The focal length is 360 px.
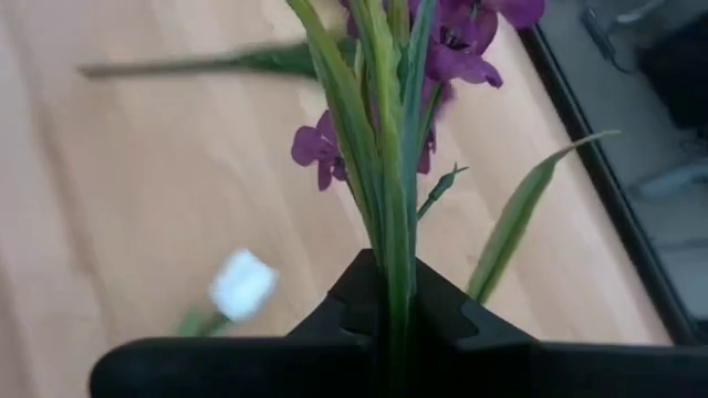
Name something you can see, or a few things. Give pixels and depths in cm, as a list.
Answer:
- white tulip bud [242,284]: 24.4 cm
- purple flower stem [381,166]: 9.4 cm

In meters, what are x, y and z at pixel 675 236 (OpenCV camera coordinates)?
(1.597, 0.177, 1.761)

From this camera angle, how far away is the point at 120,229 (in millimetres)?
255

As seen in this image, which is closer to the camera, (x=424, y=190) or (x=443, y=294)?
(x=443, y=294)

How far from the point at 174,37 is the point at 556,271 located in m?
0.43

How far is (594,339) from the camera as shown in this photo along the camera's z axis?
364mm

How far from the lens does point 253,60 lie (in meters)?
0.32

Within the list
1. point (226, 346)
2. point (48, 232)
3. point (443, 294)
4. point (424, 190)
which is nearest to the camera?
point (226, 346)

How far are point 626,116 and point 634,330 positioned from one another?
1999mm

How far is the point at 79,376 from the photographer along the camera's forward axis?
0.23 m

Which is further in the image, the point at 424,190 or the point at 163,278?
the point at 424,190

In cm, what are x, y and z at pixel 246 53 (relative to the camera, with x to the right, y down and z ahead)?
(-9.9, -13.3, 32.0)

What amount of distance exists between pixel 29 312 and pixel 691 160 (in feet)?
8.18

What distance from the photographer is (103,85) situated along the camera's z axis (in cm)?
27.5

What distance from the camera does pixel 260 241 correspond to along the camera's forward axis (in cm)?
28.4

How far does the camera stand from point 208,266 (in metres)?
0.27

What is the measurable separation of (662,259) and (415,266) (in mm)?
464

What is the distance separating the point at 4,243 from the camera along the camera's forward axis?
0.762 ft
